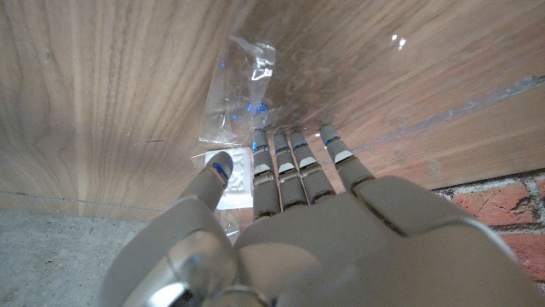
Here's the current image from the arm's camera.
**Question:** What's the camera's distance to pixel (403, 30)? I need it in centimetres.
**Answer:** 9cm.

**Question:** Of pixel (107, 89) and pixel (169, 142), which is a longer way from the camera?
**Answer:** Pixel (169, 142).

**Question:** Tell me how far into the scene pixel (418, 132) sits, measured from the camera. I need it in centimetres.
**Answer:** 15cm.

**Question:** How far is pixel (404, 46) from me, looking through this camera? I need it in centimetres.
**Answer:** 9cm.

**Question:** Is pixel (173, 187) nearer to the camera than pixel (79, 93), or the other way round?
**Answer:** Pixel (79, 93).

**Question:** How much distance lies between pixel (404, 46) and pixel (418, 132), point to point? I need it in centimetres.
**Answer:** 8cm.

**Question:** how far apart pixel (107, 89) and pixel (79, 93)
I need it in centimetres.
**Answer:** 2cm.

